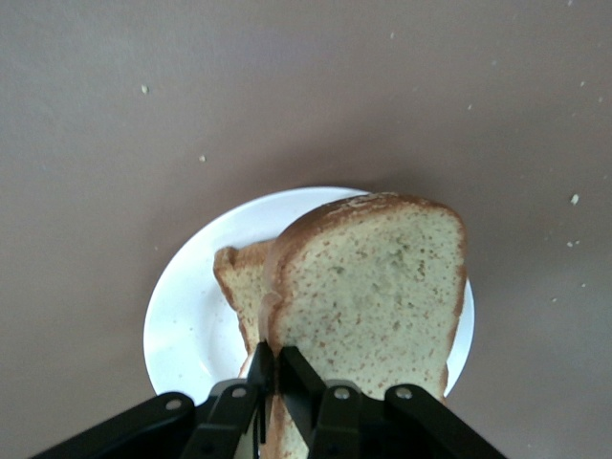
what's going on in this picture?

a black gripper is at the edge of a slice of bread, with another slice behind it on a white plate, and there are crumbs scattered on the brownish surface around it.

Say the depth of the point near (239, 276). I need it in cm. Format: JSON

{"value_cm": 22.2}

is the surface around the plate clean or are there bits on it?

a few crumbs scattered on it

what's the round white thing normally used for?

serving or holding food

